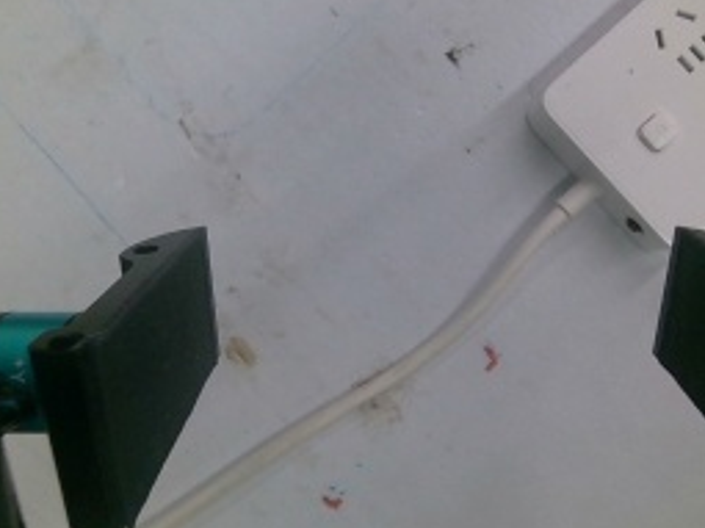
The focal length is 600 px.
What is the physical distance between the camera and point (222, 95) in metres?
0.278

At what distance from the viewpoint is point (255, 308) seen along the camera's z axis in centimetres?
27.7

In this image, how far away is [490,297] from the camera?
0.260 m

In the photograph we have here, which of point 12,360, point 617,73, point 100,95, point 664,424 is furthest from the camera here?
point 100,95

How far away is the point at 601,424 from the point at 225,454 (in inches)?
6.69

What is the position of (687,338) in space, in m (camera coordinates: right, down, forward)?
(0.059, 0.013, 0.102)

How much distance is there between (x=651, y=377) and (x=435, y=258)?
0.357 ft

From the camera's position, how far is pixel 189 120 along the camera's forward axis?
280 mm

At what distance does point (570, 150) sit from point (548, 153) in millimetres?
21

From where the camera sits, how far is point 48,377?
0.237 ft

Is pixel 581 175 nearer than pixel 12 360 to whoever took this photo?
No

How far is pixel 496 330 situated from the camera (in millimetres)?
265

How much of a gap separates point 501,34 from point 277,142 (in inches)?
4.41

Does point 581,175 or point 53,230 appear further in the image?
point 53,230

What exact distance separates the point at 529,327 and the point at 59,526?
235 mm

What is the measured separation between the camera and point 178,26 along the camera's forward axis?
28.0 cm

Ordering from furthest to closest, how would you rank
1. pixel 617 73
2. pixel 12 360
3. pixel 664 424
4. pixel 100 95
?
pixel 100 95 → pixel 664 424 → pixel 617 73 → pixel 12 360

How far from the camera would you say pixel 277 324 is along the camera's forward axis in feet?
0.905

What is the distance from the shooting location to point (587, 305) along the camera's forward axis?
0.261 metres

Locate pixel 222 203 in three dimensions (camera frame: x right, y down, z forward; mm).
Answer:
(-59, -28, 278)

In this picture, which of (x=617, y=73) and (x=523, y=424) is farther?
(x=523, y=424)

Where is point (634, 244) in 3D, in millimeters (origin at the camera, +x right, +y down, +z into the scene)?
(125, -9, 259)

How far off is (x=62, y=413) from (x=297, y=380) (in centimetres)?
20.4
